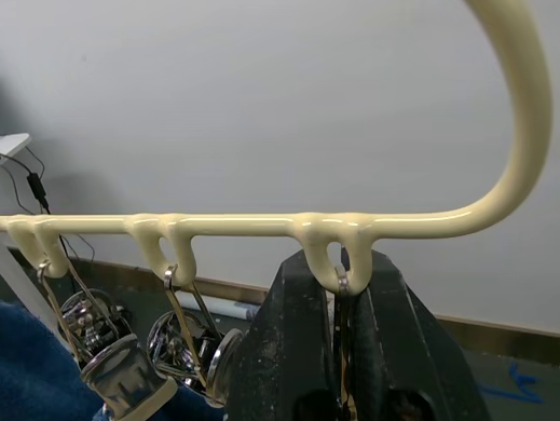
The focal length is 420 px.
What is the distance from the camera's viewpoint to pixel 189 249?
9.2 centimetres

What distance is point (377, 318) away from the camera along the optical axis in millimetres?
68

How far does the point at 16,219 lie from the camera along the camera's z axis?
10.9cm

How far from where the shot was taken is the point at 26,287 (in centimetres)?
109.6

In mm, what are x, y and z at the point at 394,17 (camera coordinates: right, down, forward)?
(182, -306, 663)

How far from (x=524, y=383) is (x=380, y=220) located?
3.460 ft

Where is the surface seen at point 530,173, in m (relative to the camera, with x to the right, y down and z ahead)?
(0.042, -0.006, 0.069)

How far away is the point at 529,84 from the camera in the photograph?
0.07 meters

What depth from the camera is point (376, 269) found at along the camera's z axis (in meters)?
0.08

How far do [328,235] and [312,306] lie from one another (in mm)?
13

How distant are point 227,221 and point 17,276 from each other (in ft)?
3.91

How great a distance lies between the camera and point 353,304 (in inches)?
3.13

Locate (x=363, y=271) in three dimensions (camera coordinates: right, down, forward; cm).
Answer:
(1.5, 1.1, 7.7)

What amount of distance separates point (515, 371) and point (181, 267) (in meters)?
1.06

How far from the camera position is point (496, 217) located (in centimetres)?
7.0

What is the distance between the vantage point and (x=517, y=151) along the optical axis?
0.230 feet
